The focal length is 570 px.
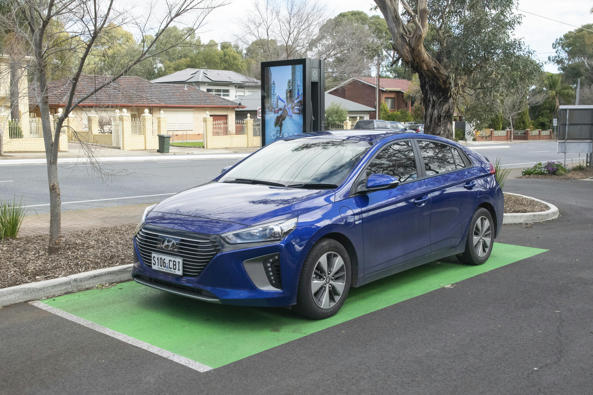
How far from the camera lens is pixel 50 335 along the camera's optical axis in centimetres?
462

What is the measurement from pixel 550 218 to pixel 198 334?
7834 mm

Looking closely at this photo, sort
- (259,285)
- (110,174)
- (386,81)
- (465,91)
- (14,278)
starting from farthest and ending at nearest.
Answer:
1. (386,81)
2. (465,91)
3. (110,174)
4. (14,278)
5. (259,285)

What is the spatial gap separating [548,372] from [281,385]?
6.10 ft

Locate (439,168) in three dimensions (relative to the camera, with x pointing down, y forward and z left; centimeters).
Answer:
(-33, 644, -162)

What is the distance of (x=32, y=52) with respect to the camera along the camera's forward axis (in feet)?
21.4

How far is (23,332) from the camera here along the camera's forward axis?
470cm

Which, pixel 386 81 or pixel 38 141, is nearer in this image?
pixel 38 141

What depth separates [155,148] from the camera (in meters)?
34.0

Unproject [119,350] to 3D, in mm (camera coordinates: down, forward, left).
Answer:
(1160, 4301, 1337)

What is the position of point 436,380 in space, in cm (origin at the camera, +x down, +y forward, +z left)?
(123, 381, -94)

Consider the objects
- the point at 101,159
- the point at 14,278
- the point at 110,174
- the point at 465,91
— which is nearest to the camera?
the point at 14,278

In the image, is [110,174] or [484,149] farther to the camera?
[484,149]

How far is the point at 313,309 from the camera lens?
4836mm

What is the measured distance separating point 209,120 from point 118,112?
6.33 m

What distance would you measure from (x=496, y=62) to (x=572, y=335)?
8712mm

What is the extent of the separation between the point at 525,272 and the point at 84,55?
552 cm

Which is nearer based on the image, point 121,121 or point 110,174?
point 110,174

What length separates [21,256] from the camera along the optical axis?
643 cm

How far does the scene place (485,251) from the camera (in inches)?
278

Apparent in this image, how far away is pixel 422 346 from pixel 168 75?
65342 millimetres

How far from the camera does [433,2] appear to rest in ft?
41.1

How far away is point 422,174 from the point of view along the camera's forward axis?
6.11 meters
